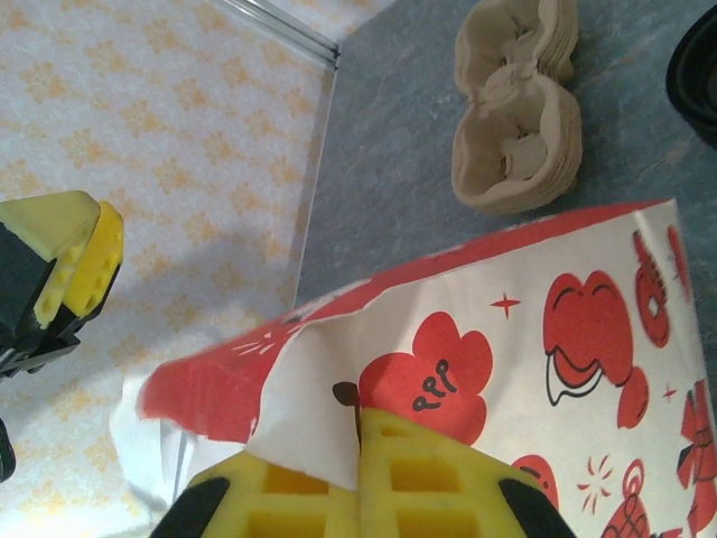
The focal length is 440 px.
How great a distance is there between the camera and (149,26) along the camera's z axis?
687mm

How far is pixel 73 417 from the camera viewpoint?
0.619 m

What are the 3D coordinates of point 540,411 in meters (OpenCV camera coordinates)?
(0.056, 0.046, 0.137)

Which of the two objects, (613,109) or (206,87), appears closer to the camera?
(613,109)

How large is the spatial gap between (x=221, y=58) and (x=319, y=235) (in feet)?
1.175

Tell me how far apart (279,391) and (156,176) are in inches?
28.06

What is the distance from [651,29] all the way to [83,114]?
70.2 centimetres

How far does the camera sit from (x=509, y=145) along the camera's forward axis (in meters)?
0.403

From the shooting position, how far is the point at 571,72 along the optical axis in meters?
0.394

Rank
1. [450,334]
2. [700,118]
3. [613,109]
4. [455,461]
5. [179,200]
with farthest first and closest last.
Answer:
[179,200], [613,109], [700,118], [450,334], [455,461]

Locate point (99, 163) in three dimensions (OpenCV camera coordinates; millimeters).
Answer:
(-392, -152, 644)

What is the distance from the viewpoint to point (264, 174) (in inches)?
31.49

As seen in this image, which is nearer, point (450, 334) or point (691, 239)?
point (450, 334)

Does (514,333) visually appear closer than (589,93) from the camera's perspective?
Yes

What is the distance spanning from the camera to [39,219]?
200 millimetres

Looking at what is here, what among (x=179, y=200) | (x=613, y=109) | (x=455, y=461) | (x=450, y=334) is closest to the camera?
(x=455, y=461)

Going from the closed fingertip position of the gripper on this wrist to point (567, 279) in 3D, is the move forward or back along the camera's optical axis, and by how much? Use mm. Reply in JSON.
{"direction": "forward", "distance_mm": 62}

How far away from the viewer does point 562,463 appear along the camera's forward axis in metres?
0.142

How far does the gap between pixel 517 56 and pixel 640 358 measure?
34.1 centimetres

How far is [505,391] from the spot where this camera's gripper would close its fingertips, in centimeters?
5.3

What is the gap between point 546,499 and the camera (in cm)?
5.9

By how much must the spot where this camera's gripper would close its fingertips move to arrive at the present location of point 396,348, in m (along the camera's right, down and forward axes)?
(0.007, -0.016, 0.009)

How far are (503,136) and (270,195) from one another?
502mm

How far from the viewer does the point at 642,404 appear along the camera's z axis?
180mm

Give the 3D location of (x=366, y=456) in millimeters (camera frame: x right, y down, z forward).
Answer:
(1, 31, 70)

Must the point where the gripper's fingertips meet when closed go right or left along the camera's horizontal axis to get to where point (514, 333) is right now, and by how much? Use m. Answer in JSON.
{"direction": "right", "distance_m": 0.046}

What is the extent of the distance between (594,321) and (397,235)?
0.399 meters
